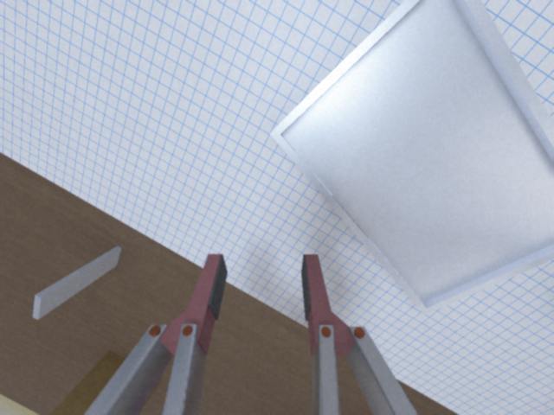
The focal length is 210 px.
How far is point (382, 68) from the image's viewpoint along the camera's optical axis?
165 millimetres

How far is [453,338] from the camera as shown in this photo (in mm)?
241

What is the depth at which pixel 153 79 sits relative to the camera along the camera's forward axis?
19.8cm

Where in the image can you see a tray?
(433, 152)

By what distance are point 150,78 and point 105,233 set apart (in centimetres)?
171.0

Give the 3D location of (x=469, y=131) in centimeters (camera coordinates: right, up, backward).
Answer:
(15.2, 6.0, -17.0)

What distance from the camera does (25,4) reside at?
0.637ft

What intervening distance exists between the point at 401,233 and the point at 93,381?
262.9 cm

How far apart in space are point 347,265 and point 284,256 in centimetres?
6.9

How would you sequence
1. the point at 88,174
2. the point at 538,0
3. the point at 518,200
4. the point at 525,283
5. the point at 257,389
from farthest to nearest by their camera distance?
1. the point at 257,389
2. the point at 88,174
3. the point at 525,283
4. the point at 518,200
5. the point at 538,0

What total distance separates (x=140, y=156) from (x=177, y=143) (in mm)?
46

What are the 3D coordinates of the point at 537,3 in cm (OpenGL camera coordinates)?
(17.2, 13.5, -14.2)

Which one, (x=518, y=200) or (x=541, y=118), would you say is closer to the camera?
(x=541, y=118)

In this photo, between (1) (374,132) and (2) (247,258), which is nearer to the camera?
(1) (374,132)

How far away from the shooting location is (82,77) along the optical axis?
0.208 metres

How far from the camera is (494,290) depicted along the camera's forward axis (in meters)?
0.214

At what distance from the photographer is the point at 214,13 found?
0.173 m

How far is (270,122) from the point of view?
0.194 meters
